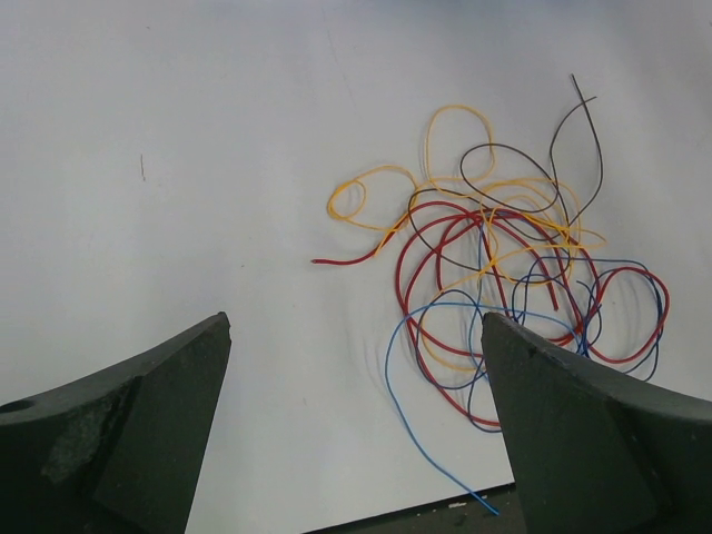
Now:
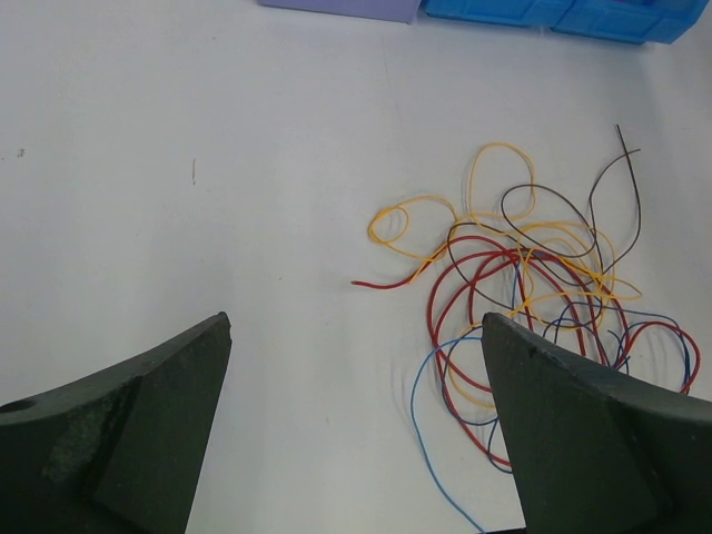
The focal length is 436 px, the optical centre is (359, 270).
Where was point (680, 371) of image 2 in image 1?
[652, 312]
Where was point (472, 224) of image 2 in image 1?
[432, 190]
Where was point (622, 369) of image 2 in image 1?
[595, 319]
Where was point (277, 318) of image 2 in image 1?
[244, 305]
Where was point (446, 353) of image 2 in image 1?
[417, 320]
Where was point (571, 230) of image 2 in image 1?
[533, 186]
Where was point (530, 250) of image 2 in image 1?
[493, 210]
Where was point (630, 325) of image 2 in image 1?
[600, 274]
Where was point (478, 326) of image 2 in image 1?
[446, 291]
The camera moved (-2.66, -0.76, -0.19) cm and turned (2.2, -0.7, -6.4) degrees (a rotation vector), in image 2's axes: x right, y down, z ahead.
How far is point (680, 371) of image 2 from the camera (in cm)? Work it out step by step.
Match in image 1: (652, 312)
Lens distortion: small
Without the rotation = (652, 312) rotated by (-2.2, 0.7, 6.4) degrees = (654, 363)
Parallax in x = 654 − 680 = -26 px
Pixels from centre = 654 − 359 = 295 px
Depth = (focal length × move right − pixels from centre × move ahead) / parallax = (436 × (-2.66) − 295 × (-0.19)) / (-26) = (-1159.76 − (-56.05)) / (-26) = -1103.71 / (-26) = 42.5 cm
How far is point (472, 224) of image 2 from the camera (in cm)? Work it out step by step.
Match in image 1: (432, 190)
Lens distortion: small
Without the rotation = (432, 190) rotated by (-2.2, 0.7, 6.4) degrees = (445, 216)
Parallax in x = 445 − 472 = -27 px
Pixels from centre = 445 − 359 = 86 px
Depth = (focal length × move right − pixels from centre × move ahead) / parallax = (436 × (-2.66) − 86 × (-0.19)) / (-27) = (-1159.76 − (-16.34)) / (-27) = -1143.42 / (-27) = 42.3 cm
